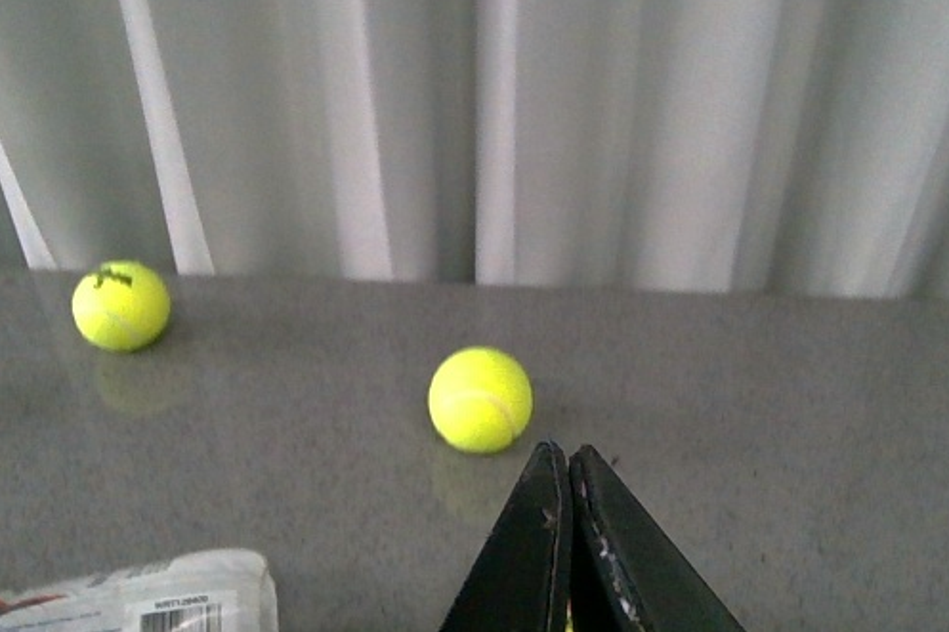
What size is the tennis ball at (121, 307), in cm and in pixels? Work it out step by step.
True span ≈ 6.8 cm
Edge pixels: (121, 262), (121, 350)
Span in pixels = 350 − 262 = 88 px
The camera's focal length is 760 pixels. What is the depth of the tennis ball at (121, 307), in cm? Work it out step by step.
Distance = focal length × true span ÷ span in pixels = 760 × 6.8 ÷ 88 = 58.7 cm
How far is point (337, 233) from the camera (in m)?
0.718
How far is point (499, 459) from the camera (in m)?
0.505
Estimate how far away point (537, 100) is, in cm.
61.3
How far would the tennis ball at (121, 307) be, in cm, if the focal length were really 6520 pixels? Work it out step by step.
Distance = focal length × true span ÷ span in pixels = 6520 × 6.8 ÷ 88 = 503.8 cm
